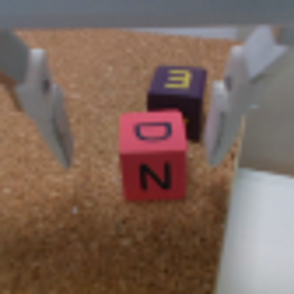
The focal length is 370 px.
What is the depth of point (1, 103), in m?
0.28
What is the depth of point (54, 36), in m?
0.37
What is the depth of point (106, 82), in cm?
30.4
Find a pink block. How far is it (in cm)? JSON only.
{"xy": [152, 145], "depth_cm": 18.1}
